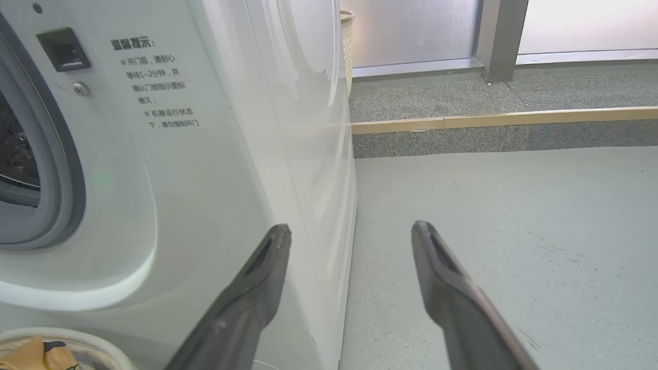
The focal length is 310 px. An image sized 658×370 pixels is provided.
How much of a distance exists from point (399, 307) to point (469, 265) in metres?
0.178

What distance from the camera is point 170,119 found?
7.02 inches

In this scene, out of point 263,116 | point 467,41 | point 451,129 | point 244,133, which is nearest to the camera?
point 244,133

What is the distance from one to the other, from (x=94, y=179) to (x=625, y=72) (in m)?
1.391

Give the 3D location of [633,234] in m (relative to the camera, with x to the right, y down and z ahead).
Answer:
(0.652, 0.106, 0.596)

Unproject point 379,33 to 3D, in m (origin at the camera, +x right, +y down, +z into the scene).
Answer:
(0.168, -0.509, 1.026)

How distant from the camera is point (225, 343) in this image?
2.68 inches

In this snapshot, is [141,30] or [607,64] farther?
[607,64]

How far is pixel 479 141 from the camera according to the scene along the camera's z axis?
881 mm

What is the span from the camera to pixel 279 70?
0.239 m

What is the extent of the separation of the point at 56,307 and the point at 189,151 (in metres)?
0.321

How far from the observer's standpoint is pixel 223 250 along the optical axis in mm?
245

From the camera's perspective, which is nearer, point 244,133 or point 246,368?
point 246,368

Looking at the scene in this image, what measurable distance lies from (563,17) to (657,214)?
67.6cm

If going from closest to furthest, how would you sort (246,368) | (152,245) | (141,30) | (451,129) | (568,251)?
1. (246,368)
2. (141,30)
3. (152,245)
4. (568,251)
5. (451,129)

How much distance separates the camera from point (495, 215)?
70.3cm

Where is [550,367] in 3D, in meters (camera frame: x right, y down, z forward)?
(0.335, 0.278, 0.431)

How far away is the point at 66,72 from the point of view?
0.190m

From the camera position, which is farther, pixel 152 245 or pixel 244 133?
pixel 152 245

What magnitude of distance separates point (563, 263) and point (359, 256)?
40.8cm

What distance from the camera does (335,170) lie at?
48.3 centimetres

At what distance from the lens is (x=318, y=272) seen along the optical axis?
35.5 cm

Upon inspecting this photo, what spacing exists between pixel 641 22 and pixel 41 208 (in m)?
1.509
